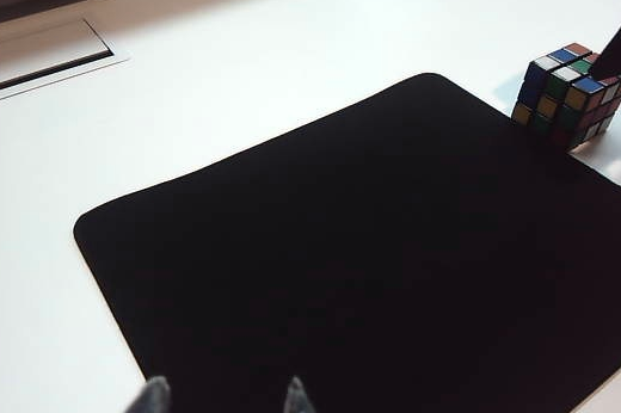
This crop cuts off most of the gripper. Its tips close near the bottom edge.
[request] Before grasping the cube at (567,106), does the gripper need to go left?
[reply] No
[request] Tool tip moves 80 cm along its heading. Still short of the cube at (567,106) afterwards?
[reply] No
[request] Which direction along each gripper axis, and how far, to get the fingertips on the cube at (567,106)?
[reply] Right by 23.5 cm; down by 7.6 cm; forward by 34.7 cm
